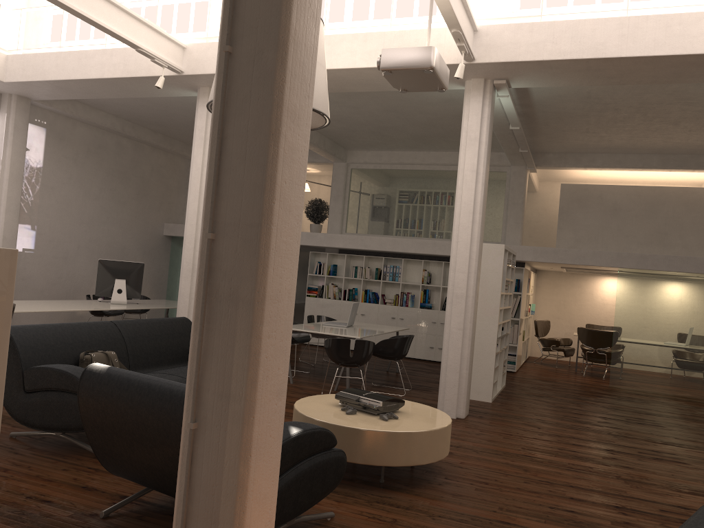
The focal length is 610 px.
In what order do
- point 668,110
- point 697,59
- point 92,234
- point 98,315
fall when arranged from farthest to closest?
1. point 92,234
2. point 98,315
3. point 668,110
4. point 697,59

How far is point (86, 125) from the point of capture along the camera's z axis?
574 inches

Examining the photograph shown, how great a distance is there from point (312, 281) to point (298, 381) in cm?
604

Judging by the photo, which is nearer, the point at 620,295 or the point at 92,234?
the point at 620,295

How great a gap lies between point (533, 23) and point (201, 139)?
5735mm

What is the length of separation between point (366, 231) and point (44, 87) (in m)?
8.29

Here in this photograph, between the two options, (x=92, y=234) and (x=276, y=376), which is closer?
(x=276, y=376)

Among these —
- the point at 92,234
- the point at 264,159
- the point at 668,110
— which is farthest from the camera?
the point at 92,234

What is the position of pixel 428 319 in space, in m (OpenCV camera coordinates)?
(1.90, 1.37, 15.11)

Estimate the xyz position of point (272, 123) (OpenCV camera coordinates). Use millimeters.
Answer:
(-391, -691, 2999)

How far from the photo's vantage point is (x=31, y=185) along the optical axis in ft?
43.5

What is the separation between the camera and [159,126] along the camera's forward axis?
15717mm

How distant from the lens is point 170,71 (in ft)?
33.2

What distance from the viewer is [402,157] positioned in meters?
16.1

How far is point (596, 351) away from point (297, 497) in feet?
40.3

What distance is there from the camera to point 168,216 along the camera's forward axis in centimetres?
1771

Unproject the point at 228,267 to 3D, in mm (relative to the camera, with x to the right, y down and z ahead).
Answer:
(-615, 15, 3036)

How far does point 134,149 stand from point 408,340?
989 centimetres

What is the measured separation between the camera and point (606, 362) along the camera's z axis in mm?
14730

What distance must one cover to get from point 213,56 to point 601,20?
5800 millimetres

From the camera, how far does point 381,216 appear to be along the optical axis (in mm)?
16352

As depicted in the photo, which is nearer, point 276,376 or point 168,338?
point 276,376

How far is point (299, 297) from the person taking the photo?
837 inches
